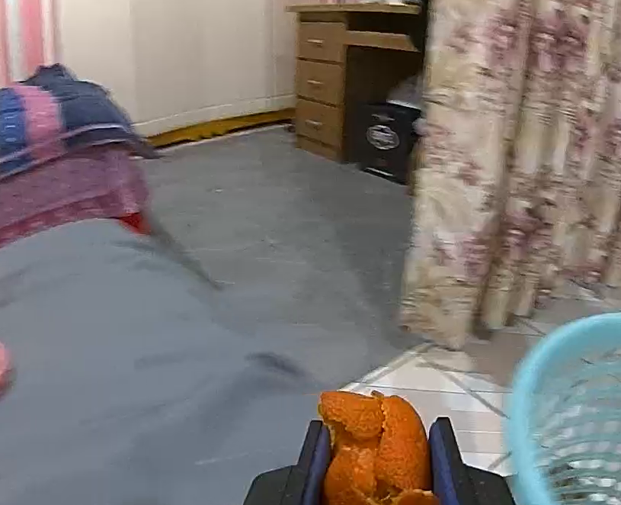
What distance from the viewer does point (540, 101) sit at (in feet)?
2.45

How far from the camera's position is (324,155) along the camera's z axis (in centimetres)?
225.3

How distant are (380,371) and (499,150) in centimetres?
51.1

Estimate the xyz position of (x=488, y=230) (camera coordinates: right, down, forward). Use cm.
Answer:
(31.4, -4.4, 80.1)

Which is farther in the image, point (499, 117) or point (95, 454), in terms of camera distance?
point (499, 117)

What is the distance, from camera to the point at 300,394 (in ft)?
0.81

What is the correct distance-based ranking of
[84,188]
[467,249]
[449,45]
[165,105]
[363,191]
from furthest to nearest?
1. [165,105]
2. [363,191]
3. [84,188]
4. [467,249]
5. [449,45]

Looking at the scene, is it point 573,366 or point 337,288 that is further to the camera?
point 337,288

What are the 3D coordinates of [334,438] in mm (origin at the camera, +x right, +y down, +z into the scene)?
(5, 45, 108)

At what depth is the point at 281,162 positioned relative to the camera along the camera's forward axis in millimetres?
2207

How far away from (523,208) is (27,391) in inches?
33.83

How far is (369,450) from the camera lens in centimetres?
10.0

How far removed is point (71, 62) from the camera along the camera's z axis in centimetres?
204.9

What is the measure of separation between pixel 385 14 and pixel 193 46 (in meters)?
1.17

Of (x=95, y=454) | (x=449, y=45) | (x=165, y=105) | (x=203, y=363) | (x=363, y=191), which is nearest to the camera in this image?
(x=95, y=454)

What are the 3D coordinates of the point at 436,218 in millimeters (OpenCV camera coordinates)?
(222, -63, 816)

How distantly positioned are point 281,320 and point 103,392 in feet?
2.95

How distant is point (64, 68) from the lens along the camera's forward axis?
204.0 cm

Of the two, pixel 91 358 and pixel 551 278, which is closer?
pixel 91 358

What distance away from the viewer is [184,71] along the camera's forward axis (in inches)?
95.68

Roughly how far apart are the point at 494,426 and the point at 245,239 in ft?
3.21

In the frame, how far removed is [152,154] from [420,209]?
68.0cm

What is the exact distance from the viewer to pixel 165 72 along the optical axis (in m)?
2.37
